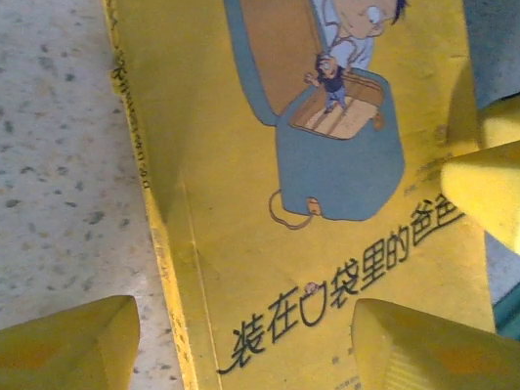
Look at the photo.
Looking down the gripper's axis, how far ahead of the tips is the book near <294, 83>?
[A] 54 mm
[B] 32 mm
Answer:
[A]
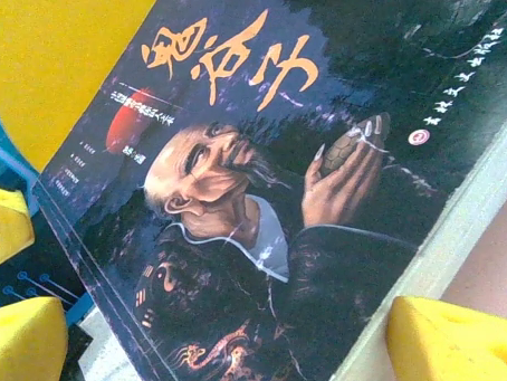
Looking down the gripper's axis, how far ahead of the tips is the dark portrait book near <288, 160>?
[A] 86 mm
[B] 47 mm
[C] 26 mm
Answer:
[B]
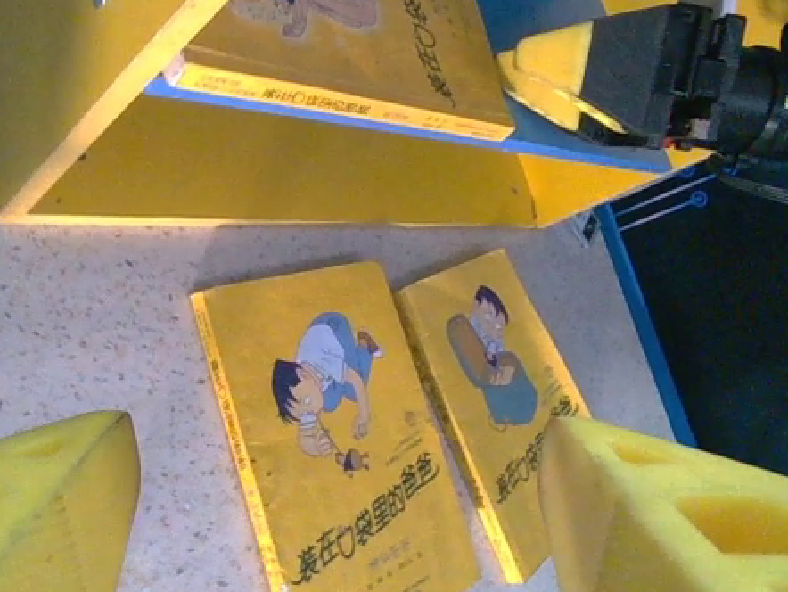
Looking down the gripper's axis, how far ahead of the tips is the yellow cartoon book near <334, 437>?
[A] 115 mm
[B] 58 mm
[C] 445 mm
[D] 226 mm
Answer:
[D]
